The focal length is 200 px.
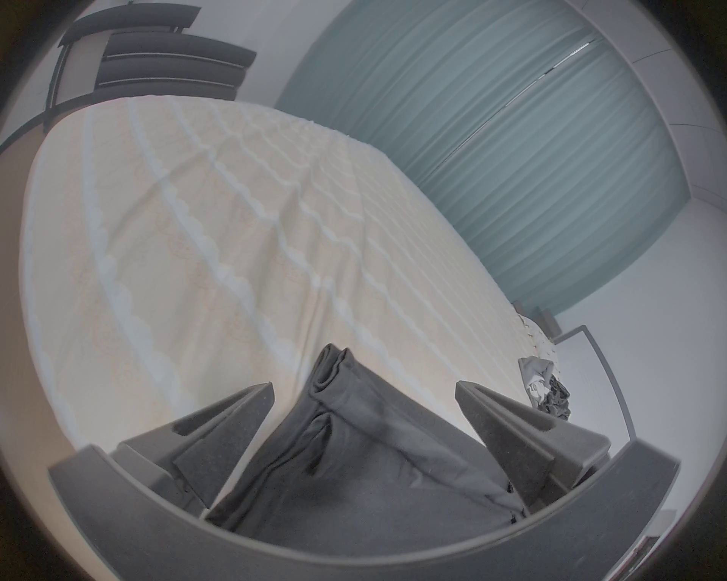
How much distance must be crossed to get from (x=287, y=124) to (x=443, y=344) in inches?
24.28

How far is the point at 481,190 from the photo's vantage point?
4.077ft

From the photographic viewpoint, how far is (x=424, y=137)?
1207 mm

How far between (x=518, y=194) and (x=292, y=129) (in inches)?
61.33

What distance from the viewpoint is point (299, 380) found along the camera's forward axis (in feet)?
0.438

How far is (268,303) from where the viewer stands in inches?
5.88

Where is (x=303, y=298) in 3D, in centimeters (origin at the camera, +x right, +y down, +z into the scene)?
(-5.5, 0.7, 17.5)

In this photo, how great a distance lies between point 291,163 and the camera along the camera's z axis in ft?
0.971

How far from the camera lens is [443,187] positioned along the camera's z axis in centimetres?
135.3

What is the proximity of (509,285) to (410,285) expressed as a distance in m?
1.689

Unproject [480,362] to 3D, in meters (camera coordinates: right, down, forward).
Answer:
(0.242, 0.147, 0.355)

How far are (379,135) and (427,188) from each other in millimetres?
588

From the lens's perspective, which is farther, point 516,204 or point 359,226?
point 516,204

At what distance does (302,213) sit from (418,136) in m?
1.540

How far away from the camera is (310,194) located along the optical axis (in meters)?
0.274

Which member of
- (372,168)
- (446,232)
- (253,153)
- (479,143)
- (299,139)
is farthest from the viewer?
(479,143)

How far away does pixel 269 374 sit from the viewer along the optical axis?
0.400 ft

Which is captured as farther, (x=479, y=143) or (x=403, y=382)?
(x=479, y=143)

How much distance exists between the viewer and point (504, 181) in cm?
113.3

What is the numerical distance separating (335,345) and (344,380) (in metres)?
0.033

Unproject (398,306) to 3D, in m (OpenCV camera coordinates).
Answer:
(0.048, 0.022, 0.263)

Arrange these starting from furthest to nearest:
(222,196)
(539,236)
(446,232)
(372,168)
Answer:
(539,236) → (446,232) → (372,168) → (222,196)

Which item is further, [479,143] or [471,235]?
[471,235]
